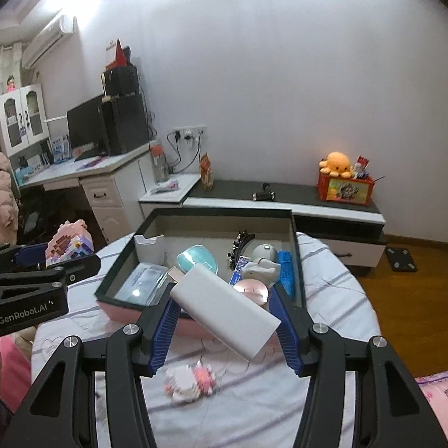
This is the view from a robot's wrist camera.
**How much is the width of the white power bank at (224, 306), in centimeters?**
Approximately 2.2 centimeters.

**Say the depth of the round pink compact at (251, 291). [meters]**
0.246 meters.

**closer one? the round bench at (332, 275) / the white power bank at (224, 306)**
The white power bank, I think.

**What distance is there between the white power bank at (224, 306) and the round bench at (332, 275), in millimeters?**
~291 millimeters

